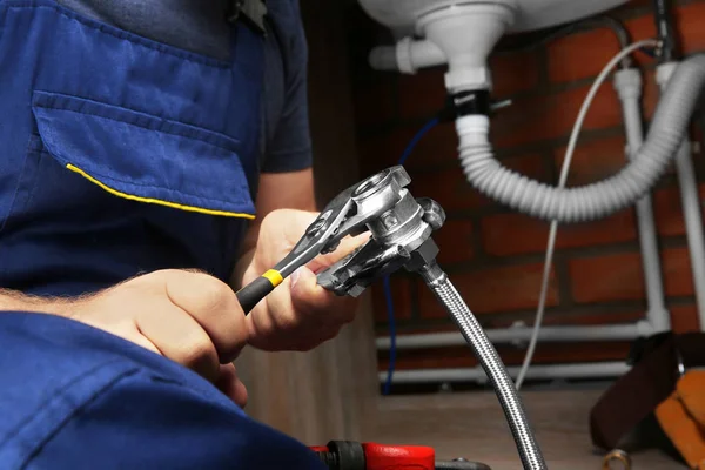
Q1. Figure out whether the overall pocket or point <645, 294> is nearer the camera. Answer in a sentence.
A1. It looks like the overall pocket is nearer.

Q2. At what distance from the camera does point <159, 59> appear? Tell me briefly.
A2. Roughly 927 millimeters.

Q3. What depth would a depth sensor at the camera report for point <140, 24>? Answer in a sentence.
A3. Its depth is about 917 millimeters.

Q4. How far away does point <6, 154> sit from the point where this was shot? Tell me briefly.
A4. Looks like 853 millimeters.

